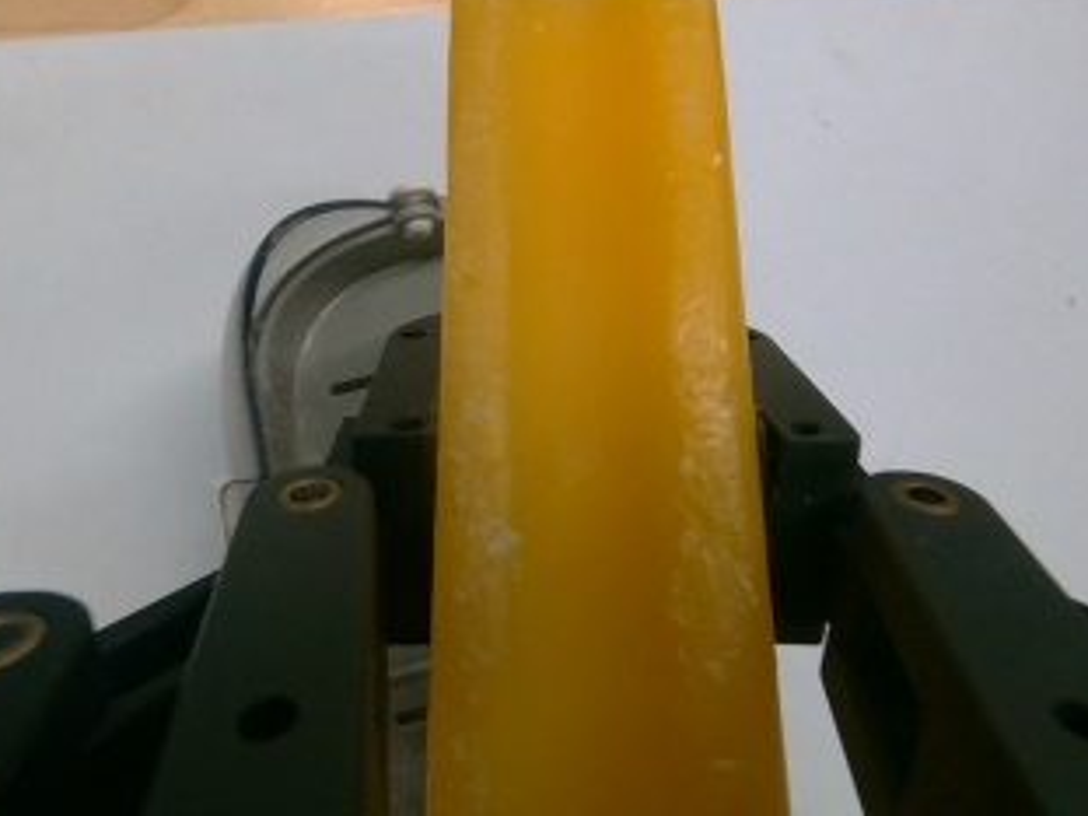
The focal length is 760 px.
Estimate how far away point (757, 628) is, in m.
0.070
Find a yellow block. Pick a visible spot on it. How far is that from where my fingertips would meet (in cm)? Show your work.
Where the fingertips would meet: pixel (558, 363), depth ~ 10.8 cm
Yellow block: pixel (603, 667), depth ~ 6.9 cm
Forward = object depth - fingertip depth = 6.9 - 10.8 = -3.9 cm
Right of the fingertips ~ 0.2 cm
Down from the fingertips ~ 2.9 cm
Distance = sqrt(forward**2 + right**2 + down**2) = sqrt((-3.9)**2 + 0.2**2 + 2.9**2) = 4.9 cm
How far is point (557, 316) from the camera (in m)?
0.078
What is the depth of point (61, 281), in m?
0.174
